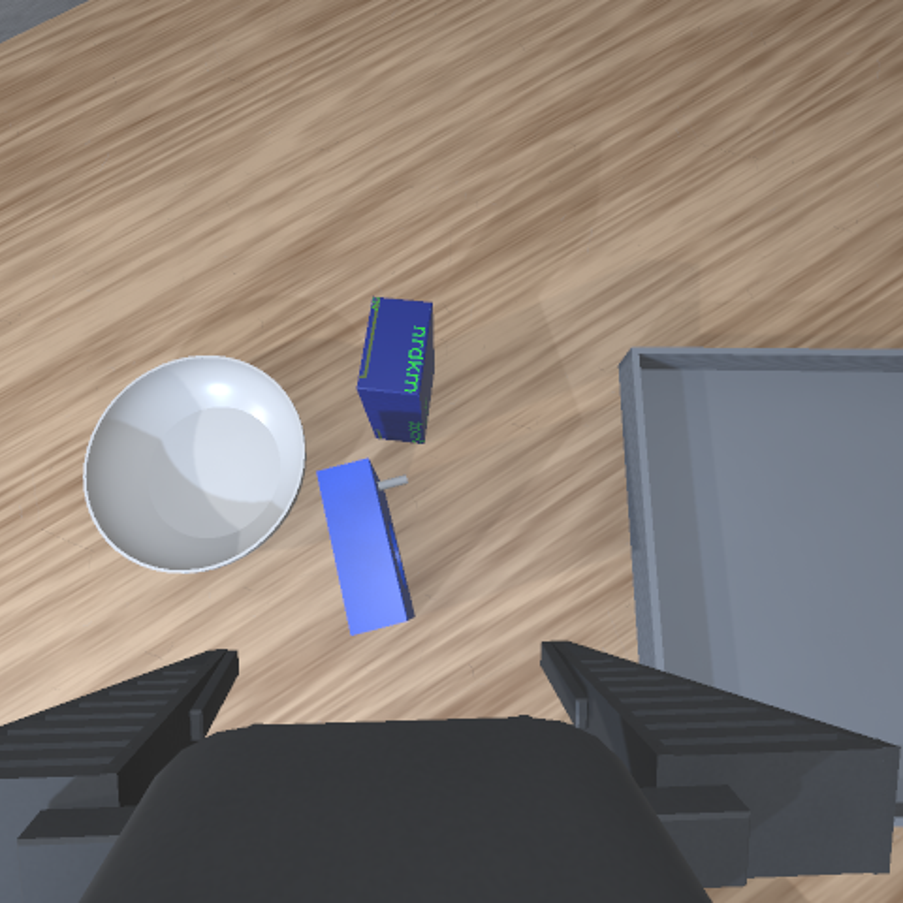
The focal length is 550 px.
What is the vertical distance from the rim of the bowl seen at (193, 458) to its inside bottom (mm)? About 32 mm.
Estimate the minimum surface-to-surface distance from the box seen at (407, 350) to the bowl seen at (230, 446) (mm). About 42 mm.
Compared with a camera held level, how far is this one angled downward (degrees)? About 74 deg.
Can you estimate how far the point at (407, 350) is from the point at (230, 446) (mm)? About 155 mm.
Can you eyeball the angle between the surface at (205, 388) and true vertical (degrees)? About 47 deg.
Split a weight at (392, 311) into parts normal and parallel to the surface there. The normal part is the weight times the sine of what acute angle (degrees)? About 90 deg.
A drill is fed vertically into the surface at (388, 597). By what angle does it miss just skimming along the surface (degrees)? About 90 deg.
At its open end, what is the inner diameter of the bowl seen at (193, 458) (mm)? About 136 mm.
